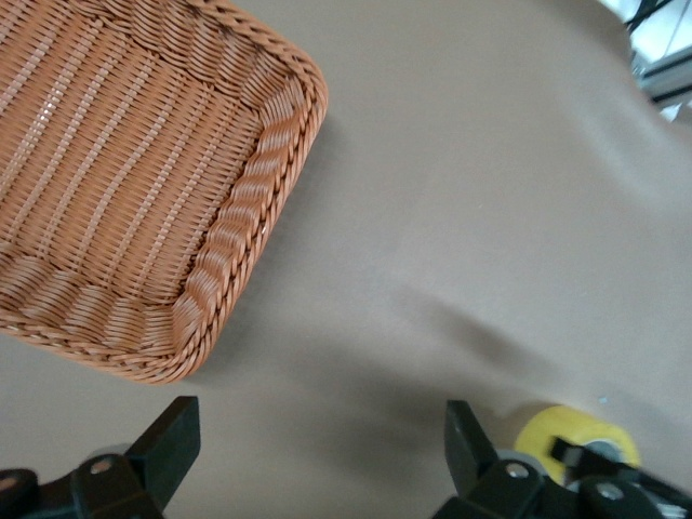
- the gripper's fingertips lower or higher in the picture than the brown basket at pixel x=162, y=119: Lower
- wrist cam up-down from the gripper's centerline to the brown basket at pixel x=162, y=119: Up 158mm
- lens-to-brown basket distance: 315mm
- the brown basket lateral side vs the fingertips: Left
